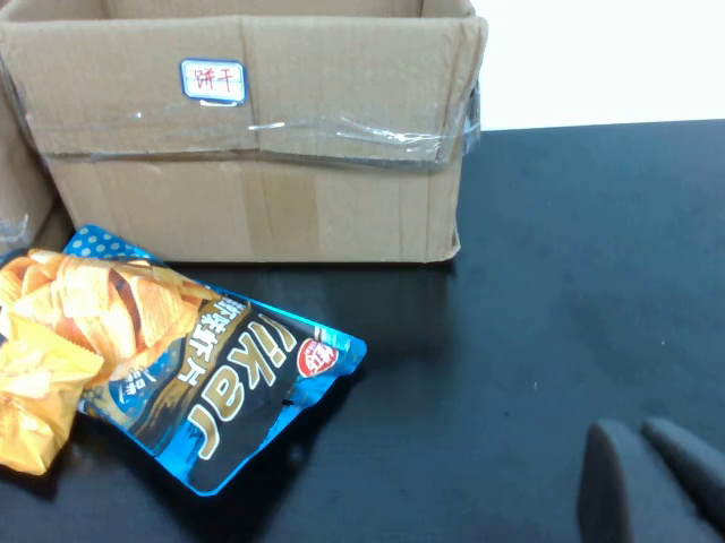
- In this picture, how far from the camera is the spot at (603,441) (millimeters)?
- approximately 107 mm
- Estimate the distance from the camera to the spot at (537,447). (Unit: millimeters)
- approximately 399 mm
- Report the depth value at the spot at (714,395). (Unit: millimeters)
- approximately 424 mm
- For the log: distance between the spot at (469,36) and the spot at (537,447) (millimeters)?
- approximately 238 mm
- Checking: how far is the spot at (442,457) from my camera right now (millimeters)?
- approximately 395 mm
